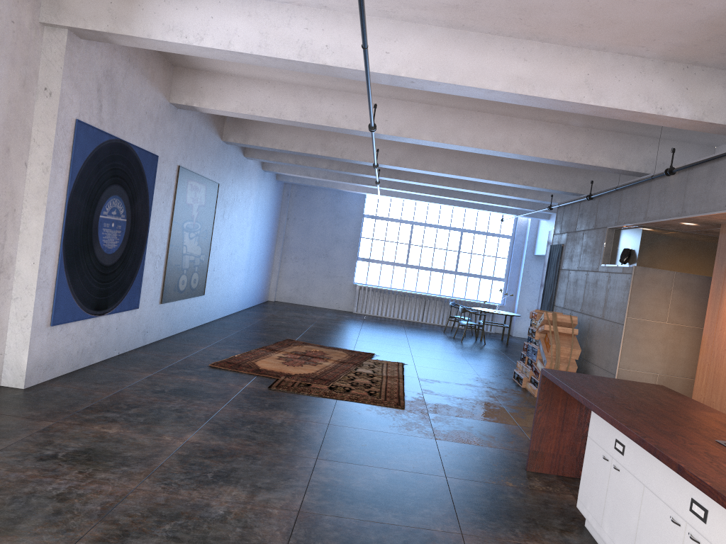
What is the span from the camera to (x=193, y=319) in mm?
11425

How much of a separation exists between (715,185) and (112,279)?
6970 mm

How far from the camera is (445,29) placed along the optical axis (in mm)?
5867

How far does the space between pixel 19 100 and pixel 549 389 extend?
5.51m

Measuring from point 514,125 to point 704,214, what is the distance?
9.85ft

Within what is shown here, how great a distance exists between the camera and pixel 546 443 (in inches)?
228

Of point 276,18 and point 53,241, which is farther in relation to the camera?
point 53,241

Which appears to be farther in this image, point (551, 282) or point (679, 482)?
point (551, 282)

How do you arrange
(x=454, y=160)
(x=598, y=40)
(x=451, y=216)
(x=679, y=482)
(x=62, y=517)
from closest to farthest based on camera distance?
(x=679, y=482) < (x=62, y=517) < (x=598, y=40) < (x=454, y=160) < (x=451, y=216)

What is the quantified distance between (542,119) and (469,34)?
3.10 metres

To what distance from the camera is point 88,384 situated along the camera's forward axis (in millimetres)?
6564

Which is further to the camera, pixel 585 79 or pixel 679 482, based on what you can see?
pixel 585 79

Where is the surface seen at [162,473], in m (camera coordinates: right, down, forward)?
(-1.63, 1.35, 4.50)

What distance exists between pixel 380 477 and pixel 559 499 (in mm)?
1483

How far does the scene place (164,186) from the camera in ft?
29.6

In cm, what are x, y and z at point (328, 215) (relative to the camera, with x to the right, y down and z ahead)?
(-185, -212, 1898)

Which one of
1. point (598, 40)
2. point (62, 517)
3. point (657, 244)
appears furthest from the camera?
point (657, 244)

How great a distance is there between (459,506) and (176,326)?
7.13 metres

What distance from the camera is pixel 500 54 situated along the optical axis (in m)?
5.88

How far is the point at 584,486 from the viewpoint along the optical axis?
15.2ft

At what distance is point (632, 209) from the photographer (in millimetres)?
8752

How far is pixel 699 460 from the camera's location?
3.23m

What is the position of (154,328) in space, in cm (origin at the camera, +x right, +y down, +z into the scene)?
(-354, 64, 946)
